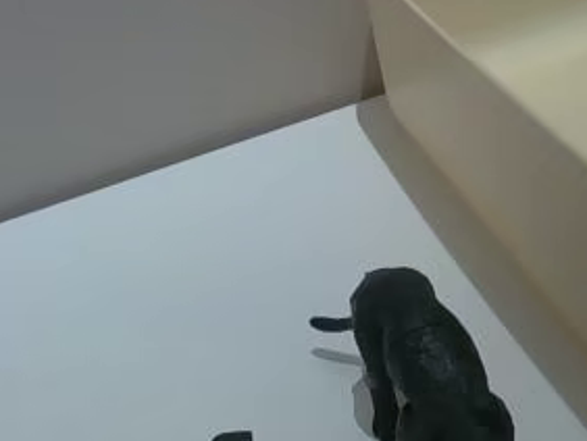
In the real scene, the surface at x=300, y=306 and the black animal toy near x=438, y=394 are separated by eleven centimetres, point to point.
Comparing how far the surface at x=548, y=134 and the surface at x=417, y=17 are from the camera, the farther is the surface at x=417, y=17.
Along the camera's viewing axis, the black animal toy near x=438, y=394 is eighteen centimetres out.
The distance separating the surface at x=371, y=219 and the surface at x=569, y=69 is roughly thirteen centimetres.
The depth at the surface at x=398, y=298 is twenty centimetres.
The estimated depth of the surface at x=300, y=306 from the camera is twenty-eight centimetres.
The z-distance from the camera to the surface at x=569, y=69 is thirty-seven centimetres.
